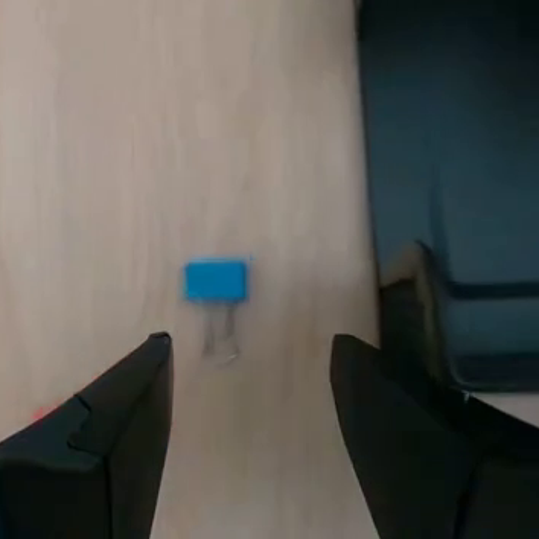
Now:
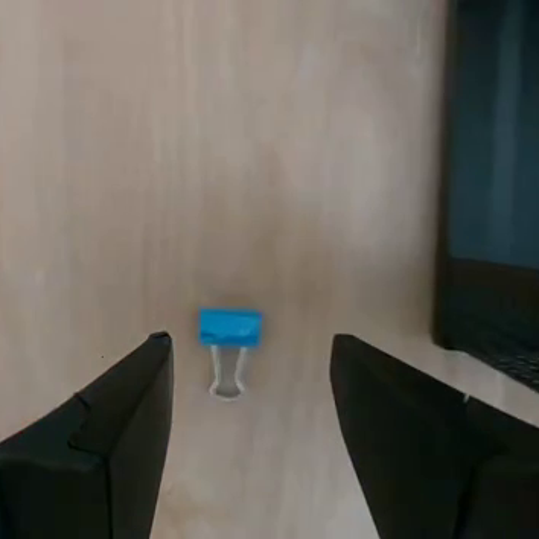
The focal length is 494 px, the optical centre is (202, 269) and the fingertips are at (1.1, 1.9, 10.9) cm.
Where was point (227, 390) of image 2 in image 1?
[222, 354]
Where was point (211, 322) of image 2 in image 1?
[199, 278]
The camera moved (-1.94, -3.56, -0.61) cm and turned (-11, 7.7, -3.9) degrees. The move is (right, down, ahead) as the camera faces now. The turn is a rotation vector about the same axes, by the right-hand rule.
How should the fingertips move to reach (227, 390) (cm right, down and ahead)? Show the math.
Same point in image 1: (222, 354)
Lens distortion: small
Without the rotation = (222, 354) rotated by (11, -7.7, 3.9) degrees = (153, 257)
Parallax in y = 257 - 390 = -133 px
Pixels from centre = 257 - 269 = -12 px
Depth = (focal length · move down - pixels from centre · move ahead) / parallax = (494 · (-3.56) - (-12) · (-0.61)) / (-133) = (-1758.64 - 7.32) / (-133) = -1765.96 / (-133) = 13.3 cm
Right of the camera = (x - centre x) · depth / focal length = (227 - 202) · 13.3 / 494 = 0.7 cm
Down from the camera = (y - centre y) · depth / focal length = (390 - 269) · 13.3 / 494 = 3.3 cm
From the fingertips = (right, down, depth) - fingertips = (0.7, 3.3, 13.3) - (1.1, 1.9, 10.9) = (-0.4, 1.4, 2.4) cm
Between the fingers? no
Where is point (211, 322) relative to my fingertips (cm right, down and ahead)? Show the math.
Same point in image 1: (199, 278)
Lens distortion: small
Without the rotation = (199, 278) rotated by (11, -7.7, 3.9) degrees = (134, 179)
Parallax in y = 179 - 322 = -143 px
Pixels from centre = 179 - 269 = -90 px
Depth = (focal length · move down - pixels from centre · move ahead) / parallax = (494 · (-3.56) - (-90) · (-0.61)) / (-143) = (-1758.64 - 54.9) / (-143) = -1813.54 / (-143) = 12.7 cm
Right of the camera = (x - centre x) · depth / focal length = (211 - 202) · 12.7 / 494 = 0.2 cm
Down from the camera = (y - centre y) · depth / focal length = (322 - 269) · 12.7 / 494 = 1.4 cm
From the fingertips = (right, down, depth) - fingertips = (0.2, 1.4, 12.7) - (1.1, 1.9, 10.9) = (-0.9, -0.5, 1.8) cm
Between the fingers? no
